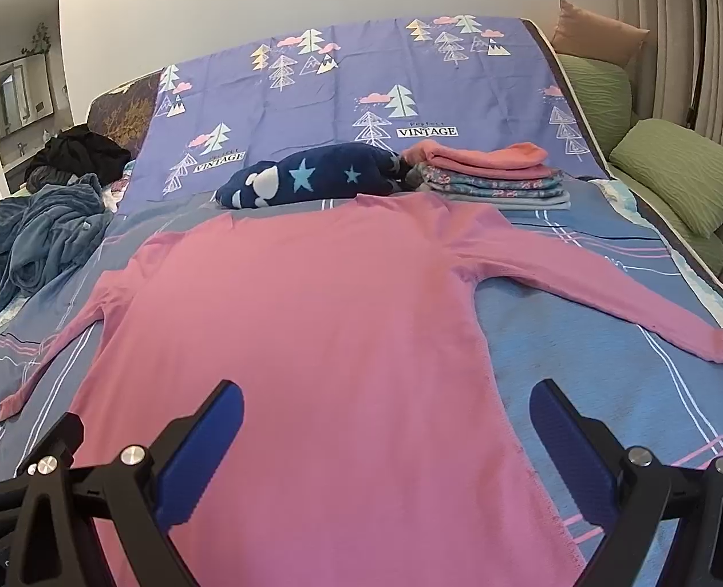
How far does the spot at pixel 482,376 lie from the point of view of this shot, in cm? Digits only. 23.8
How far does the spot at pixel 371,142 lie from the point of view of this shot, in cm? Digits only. 85.0
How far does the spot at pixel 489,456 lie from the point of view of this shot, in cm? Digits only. 18.8
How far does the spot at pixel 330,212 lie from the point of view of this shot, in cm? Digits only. 48.1
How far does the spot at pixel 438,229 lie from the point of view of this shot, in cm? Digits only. 40.1
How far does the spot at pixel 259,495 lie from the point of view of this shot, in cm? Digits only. 18.1
